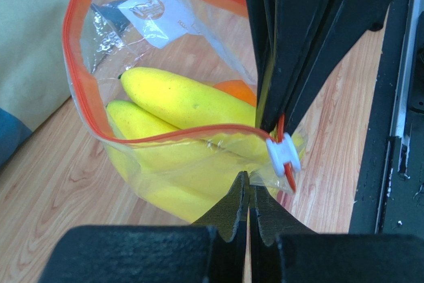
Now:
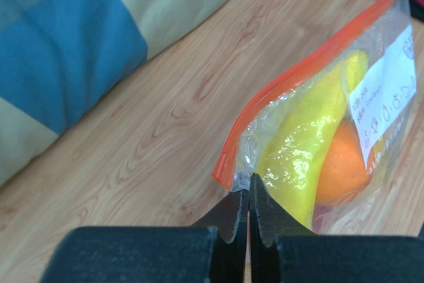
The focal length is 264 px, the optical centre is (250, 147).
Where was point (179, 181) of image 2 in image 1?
hidden
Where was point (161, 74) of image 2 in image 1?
[53, 140]
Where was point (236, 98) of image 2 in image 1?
hidden
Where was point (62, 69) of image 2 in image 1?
out of view
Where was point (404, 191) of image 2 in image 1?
[325, 191]
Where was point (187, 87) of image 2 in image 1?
[82, 146]
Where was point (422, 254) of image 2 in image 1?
on the gripper
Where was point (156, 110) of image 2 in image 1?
[53, 179]
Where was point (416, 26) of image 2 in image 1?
hidden
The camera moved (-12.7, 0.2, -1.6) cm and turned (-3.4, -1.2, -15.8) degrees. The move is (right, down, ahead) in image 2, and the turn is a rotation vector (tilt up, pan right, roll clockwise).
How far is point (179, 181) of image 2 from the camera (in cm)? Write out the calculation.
Match in image 1: hidden, so can't triangulate
Depth by eye ~ 35.1 cm
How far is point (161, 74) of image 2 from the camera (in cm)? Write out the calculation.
Match in image 1: (53, 140)
Lens distortion: small
With the camera's turn undone = (53, 140) rotated by (3.4, 1.2, 15.8) degrees = (71, 72)
Shift in x = 71 - 161 = -90 px
Pixels from centre = 71 - 250 = -179 px
Depth = (focal length * move right - pixels from centre * move ahead) / shift = (264 * (-12.7) - (-179) * (-1.6)) / (-90) = (-3352.8 - 286.4) / (-90) = -3639.2 / (-90) = 40.4 cm
